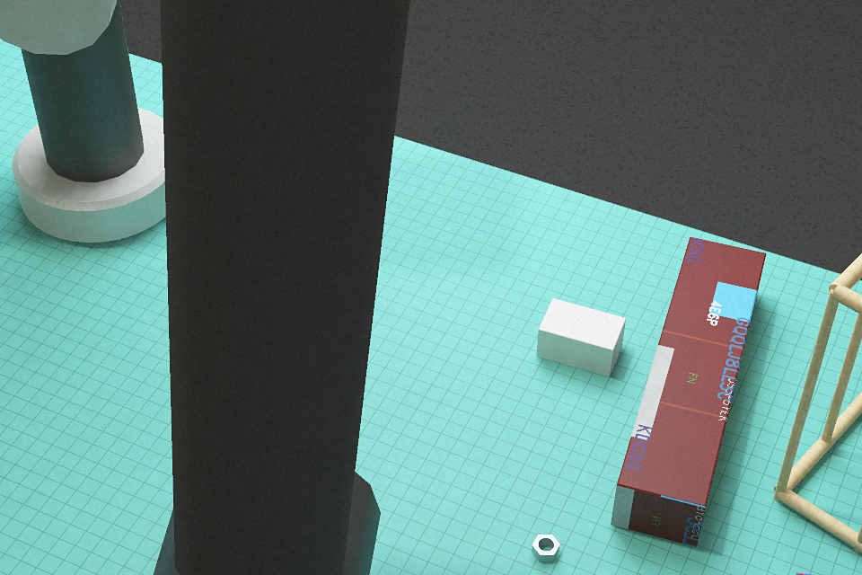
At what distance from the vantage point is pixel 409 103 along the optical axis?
209.5cm

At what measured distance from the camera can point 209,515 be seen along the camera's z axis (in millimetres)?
569

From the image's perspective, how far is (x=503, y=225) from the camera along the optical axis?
0.981 meters

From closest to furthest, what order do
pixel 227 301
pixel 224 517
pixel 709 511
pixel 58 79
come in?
pixel 227 301 < pixel 224 517 < pixel 709 511 < pixel 58 79

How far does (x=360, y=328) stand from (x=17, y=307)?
1.554ft

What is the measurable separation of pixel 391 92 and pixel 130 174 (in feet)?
1.791

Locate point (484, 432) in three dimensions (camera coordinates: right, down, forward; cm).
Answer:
(3.0, 8.3, 85.9)

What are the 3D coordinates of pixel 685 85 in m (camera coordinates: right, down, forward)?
(0.359, -0.284, 2.127)

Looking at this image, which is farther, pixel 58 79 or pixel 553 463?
pixel 58 79

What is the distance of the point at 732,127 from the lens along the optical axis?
2063mm

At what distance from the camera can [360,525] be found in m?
0.663

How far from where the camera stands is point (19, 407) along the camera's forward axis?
2.857ft

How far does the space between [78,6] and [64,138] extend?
113 mm

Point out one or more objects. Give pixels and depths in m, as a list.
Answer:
- nut (548, 542): 0.803 m
- block (580, 337): 0.879 m

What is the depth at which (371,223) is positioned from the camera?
477mm

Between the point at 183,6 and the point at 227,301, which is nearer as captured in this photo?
the point at 183,6

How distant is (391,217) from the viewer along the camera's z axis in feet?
3.234

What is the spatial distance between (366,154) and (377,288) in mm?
493
